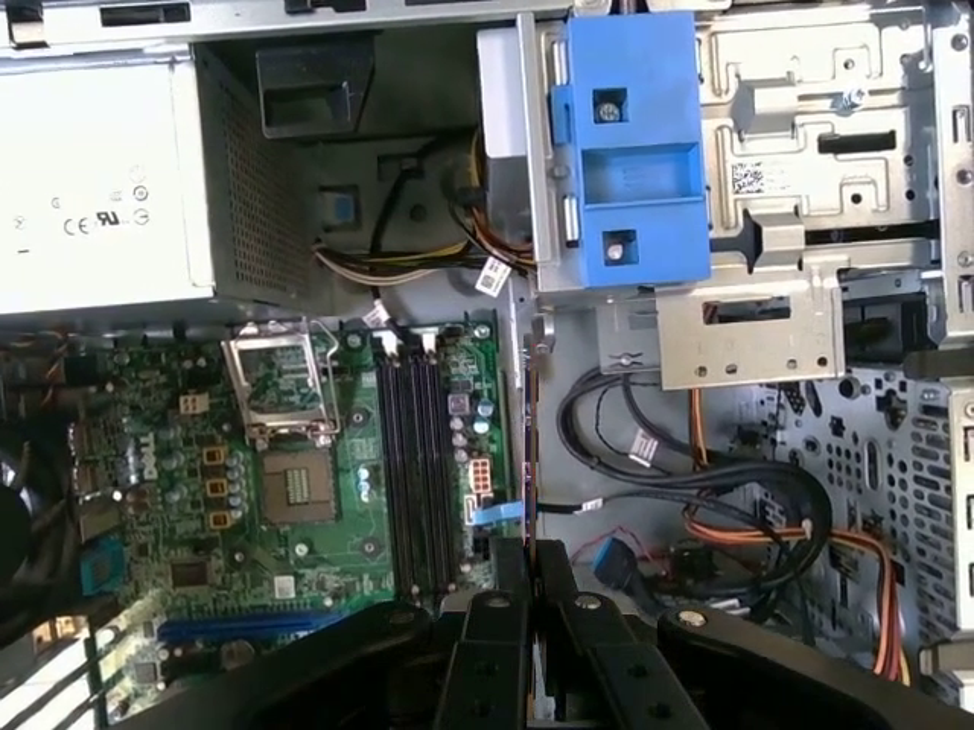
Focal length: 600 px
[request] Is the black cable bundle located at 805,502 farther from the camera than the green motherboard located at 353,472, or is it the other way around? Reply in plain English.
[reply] The green motherboard is the more distant one.
